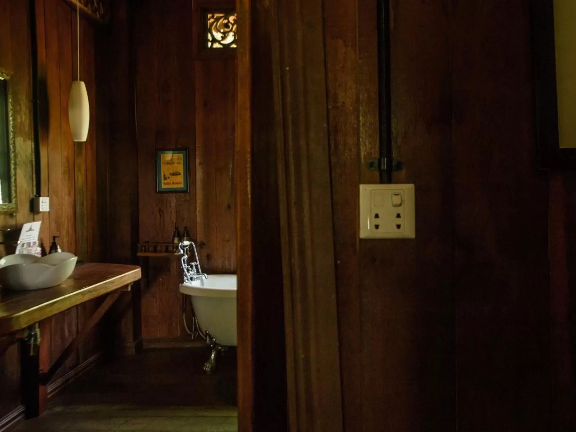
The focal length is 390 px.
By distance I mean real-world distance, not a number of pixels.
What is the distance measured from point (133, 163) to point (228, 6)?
1454mm

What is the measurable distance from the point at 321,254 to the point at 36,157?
2.11 meters

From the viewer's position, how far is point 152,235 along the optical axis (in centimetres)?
314

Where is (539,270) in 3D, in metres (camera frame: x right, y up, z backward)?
(0.47, -0.10, -0.70)

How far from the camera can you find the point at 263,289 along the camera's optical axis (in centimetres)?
80

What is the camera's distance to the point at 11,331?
4.45 feet

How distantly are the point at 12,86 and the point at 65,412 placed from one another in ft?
5.66

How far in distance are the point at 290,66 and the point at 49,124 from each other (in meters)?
2.12

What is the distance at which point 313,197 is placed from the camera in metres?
0.75

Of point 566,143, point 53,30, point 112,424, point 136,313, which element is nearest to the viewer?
point 566,143

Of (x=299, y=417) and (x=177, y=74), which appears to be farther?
(x=177, y=74)

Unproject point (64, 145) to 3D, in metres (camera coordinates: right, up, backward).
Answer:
(-1.39, 0.44, -2.50)

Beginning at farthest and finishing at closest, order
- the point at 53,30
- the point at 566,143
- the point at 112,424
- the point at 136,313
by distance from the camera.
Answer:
the point at 136,313
the point at 53,30
the point at 112,424
the point at 566,143

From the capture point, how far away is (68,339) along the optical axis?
2501mm

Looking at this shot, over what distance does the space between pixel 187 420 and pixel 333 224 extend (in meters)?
1.77

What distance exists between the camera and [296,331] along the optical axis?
2.44 feet

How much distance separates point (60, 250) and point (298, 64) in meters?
2.15

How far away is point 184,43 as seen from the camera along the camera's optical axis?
312 centimetres

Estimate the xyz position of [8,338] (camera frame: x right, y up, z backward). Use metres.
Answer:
(-1.13, -0.49, -1.64)

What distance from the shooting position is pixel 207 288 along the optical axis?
2508mm

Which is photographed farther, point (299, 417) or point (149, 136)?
point (149, 136)

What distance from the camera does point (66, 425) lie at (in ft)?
6.66

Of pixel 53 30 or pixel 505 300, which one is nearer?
pixel 505 300
